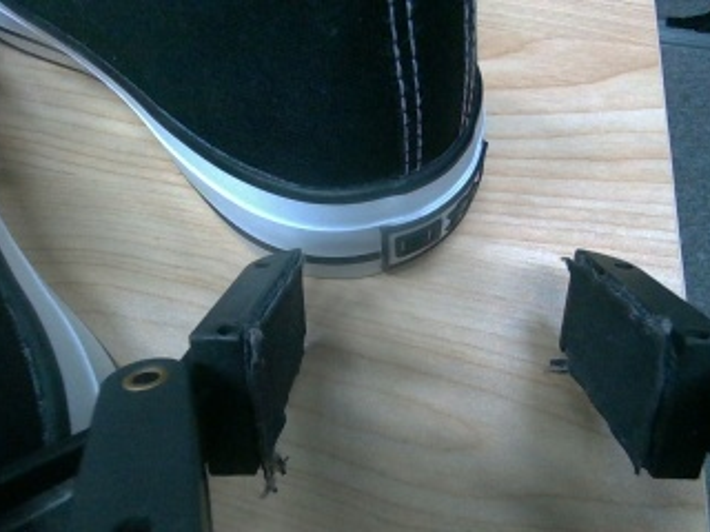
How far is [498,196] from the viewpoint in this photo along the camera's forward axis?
131 mm

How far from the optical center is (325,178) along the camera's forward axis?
0.298ft

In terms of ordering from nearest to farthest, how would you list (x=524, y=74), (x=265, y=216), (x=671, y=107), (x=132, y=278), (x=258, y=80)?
(x=258, y=80) → (x=265, y=216) → (x=132, y=278) → (x=524, y=74) → (x=671, y=107)

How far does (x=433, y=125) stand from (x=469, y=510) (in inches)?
3.05

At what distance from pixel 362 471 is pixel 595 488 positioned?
0.05 m

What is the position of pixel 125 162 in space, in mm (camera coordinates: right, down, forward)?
(-68, -31, 149)

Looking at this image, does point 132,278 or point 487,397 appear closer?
point 487,397

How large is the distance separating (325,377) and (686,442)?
0.07 metres

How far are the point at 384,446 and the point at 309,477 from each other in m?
0.02

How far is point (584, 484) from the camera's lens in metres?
0.10

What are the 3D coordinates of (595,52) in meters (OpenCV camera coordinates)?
(0.081, -0.072, 0.156)

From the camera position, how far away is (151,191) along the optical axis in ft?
0.47

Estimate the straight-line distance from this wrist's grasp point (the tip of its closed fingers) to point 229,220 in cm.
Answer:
5.0

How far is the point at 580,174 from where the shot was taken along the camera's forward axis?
0.434 ft

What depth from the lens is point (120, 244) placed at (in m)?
0.13

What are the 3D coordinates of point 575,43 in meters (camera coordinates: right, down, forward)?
(0.075, -0.076, 0.159)

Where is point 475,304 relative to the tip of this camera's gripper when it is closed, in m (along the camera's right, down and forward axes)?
(0.013, 0.003, 0.006)

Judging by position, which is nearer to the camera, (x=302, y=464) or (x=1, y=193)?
(x=302, y=464)

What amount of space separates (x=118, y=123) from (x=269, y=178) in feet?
0.29

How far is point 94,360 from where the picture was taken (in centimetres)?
10.0

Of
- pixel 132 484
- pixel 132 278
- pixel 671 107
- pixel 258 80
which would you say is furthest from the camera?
pixel 671 107

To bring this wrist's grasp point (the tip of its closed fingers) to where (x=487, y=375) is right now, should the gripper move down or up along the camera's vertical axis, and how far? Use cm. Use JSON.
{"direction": "down", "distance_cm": 1.9}

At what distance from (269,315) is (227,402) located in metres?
0.01

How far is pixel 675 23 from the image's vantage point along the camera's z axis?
3.650 ft

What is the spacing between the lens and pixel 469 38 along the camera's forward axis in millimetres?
83

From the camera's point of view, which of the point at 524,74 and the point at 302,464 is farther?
the point at 524,74

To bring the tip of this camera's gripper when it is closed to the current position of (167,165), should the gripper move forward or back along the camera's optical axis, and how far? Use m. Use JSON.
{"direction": "forward", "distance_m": 0.035}
